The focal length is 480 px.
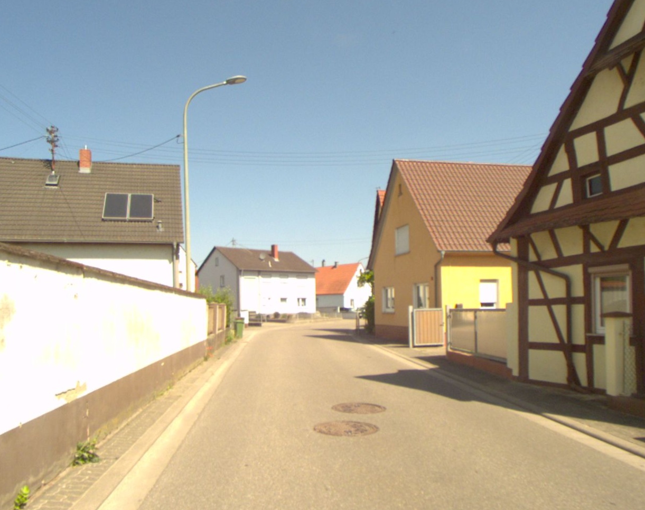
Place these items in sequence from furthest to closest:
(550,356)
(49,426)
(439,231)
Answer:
(439,231)
(550,356)
(49,426)

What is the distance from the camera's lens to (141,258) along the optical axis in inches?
835

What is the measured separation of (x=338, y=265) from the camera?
7923cm

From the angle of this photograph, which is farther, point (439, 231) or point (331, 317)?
point (331, 317)

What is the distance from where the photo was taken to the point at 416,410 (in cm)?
797

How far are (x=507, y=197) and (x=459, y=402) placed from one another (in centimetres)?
1516

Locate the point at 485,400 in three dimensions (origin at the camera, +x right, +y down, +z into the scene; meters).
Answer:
(2.97, 2.73, 8.98)

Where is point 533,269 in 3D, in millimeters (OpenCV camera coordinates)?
(3917, 323, 9532)

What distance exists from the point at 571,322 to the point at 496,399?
6.27ft

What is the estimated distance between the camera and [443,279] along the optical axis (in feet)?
61.2

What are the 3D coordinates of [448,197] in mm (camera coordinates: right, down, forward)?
(5166, -2299, 21332)

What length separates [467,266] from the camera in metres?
19.0

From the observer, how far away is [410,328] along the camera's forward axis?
18040 millimetres

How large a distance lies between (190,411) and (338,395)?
2994mm

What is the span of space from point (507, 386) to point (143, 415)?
7337mm

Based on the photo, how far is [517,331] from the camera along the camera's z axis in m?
9.81

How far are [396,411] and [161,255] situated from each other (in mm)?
16331

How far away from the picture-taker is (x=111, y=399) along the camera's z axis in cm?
535

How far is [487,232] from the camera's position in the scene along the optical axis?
65.6 ft

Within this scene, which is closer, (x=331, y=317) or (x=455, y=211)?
(x=455, y=211)

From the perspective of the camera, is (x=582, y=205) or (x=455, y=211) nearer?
(x=582, y=205)

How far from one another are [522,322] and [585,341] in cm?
143

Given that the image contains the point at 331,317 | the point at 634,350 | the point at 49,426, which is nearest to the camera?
the point at 49,426
